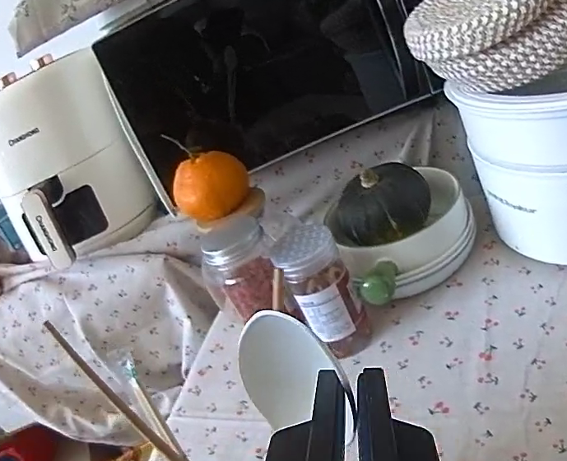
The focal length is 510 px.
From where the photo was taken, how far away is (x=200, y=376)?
531 mm

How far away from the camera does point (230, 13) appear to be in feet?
1.83

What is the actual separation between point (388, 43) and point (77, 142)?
438 mm

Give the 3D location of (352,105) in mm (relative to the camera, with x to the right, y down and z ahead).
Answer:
(86, -160, 631)

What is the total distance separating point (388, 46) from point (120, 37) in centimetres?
32.7

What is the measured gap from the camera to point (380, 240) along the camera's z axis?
483 millimetres

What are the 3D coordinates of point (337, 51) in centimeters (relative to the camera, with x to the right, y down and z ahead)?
(6.2, -22.1, 59.7)

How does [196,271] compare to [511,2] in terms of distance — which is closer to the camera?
[511,2]

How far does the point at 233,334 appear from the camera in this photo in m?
0.57

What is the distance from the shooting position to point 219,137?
622mm

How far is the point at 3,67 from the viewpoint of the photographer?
85.2 cm

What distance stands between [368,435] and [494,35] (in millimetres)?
335

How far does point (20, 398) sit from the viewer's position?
2.342ft

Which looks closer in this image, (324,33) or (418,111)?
(324,33)

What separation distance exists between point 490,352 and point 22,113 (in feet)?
2.11

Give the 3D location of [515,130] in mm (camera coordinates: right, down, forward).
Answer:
(184, -83, 372)

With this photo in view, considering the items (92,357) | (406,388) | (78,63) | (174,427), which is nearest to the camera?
(406,388)

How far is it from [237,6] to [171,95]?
0.13 m

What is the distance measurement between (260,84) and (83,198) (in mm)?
299

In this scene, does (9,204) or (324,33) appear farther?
(9,204)

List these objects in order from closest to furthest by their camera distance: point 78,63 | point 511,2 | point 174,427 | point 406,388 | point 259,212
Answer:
point 511,2 < point 406,388 < point 174,427 < point 259,212 < point 78,63

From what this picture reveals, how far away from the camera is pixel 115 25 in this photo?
55.2 cm

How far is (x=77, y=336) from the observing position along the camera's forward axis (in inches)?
27.40
